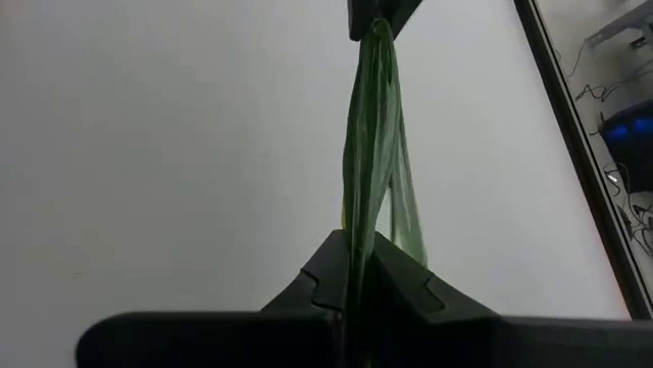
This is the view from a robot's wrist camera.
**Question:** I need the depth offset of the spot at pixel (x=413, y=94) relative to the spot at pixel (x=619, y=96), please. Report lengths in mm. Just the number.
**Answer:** -1934

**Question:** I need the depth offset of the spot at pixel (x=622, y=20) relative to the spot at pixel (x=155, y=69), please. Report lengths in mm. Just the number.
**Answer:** 2010

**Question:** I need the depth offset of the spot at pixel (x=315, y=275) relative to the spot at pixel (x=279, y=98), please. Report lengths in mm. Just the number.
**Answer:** -220

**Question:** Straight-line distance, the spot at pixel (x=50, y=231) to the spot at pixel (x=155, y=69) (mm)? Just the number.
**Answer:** 137

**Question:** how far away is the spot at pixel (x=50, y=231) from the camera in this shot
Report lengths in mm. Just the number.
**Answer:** 205

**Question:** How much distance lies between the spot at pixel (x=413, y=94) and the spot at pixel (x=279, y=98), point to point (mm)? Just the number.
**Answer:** 151

